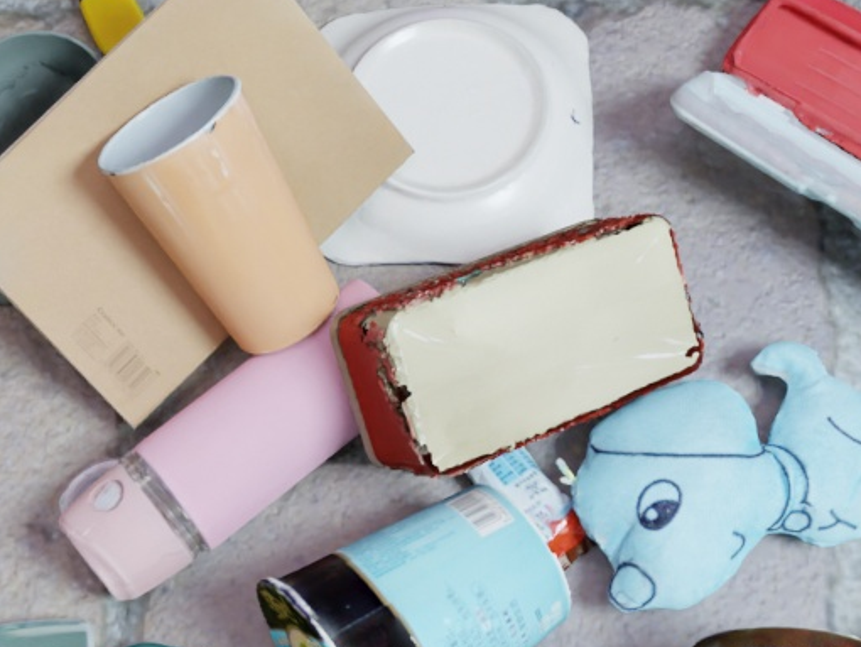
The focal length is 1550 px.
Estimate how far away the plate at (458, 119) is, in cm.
85.1
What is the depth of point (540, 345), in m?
0.70
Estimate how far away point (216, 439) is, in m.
0.76
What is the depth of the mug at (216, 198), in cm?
75.9
